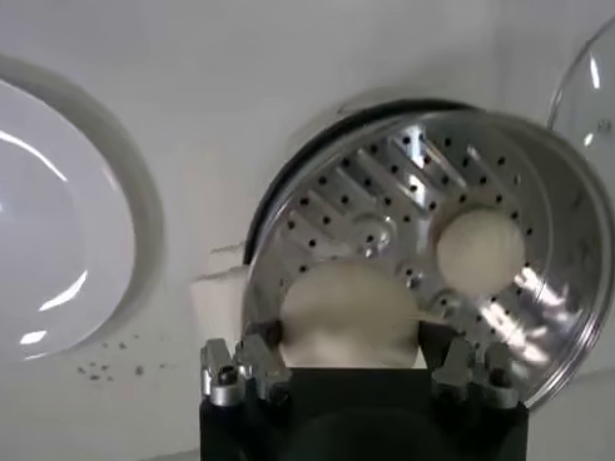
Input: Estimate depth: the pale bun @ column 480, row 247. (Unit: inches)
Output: approx. 12.9 inches
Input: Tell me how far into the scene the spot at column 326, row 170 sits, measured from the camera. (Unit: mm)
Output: approx. 331 millimeters
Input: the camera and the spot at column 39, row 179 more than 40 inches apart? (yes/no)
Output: no
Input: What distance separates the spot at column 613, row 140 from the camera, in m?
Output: approx. 0.492 meters
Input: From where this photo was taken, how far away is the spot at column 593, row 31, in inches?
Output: approx. 18.0 inches
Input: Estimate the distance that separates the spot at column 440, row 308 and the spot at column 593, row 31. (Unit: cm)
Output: approx. 37.6 centimeters
